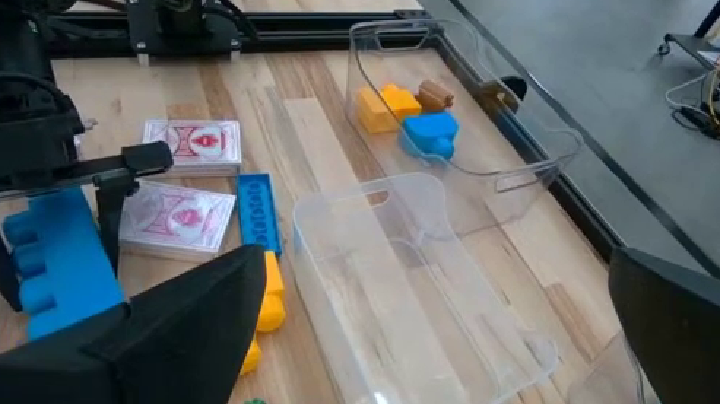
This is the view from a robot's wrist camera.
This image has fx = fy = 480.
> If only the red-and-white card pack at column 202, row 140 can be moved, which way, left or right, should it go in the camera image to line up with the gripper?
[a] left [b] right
b
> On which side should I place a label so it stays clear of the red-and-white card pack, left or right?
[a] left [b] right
b
